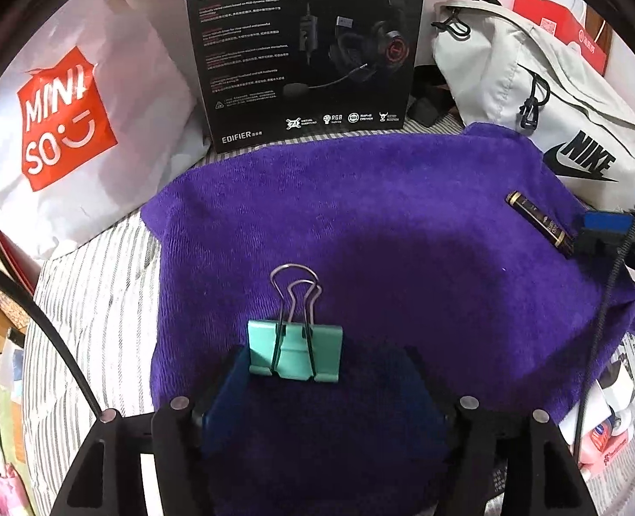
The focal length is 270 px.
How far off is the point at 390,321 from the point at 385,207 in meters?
0.086

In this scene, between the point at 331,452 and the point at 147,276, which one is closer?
the point at 331,452

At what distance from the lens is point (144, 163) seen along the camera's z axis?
0.563 ft

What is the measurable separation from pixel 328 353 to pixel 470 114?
316 millimetres

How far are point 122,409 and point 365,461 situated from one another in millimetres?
136

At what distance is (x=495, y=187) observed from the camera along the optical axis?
20.1 cm

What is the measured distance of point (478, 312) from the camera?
13.1 centimetres

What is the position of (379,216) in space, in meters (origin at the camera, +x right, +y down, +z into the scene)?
(0.042, -0.029, 0.176)

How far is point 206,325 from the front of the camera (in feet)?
0.379

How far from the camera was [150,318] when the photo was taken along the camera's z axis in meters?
0.140

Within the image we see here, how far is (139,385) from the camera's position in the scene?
11.4 cm

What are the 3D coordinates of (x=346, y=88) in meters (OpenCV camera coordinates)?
(0.026, -0.167, 0.222)

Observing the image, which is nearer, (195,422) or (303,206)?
(195,422)

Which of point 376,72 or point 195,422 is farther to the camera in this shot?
point 376,72

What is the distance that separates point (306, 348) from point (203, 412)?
0.054 meters

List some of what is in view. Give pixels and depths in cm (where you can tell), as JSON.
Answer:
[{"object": "white miniso bag", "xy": [64, 123]}, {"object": "teal binder clip", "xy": [295, 351], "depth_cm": 10.9}, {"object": "purple towel", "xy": [372, 223], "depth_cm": 17.2}, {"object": "black headset box", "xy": [303, 53], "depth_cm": 18.4}]

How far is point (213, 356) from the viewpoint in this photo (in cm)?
10.9

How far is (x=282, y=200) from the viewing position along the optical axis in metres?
0.177
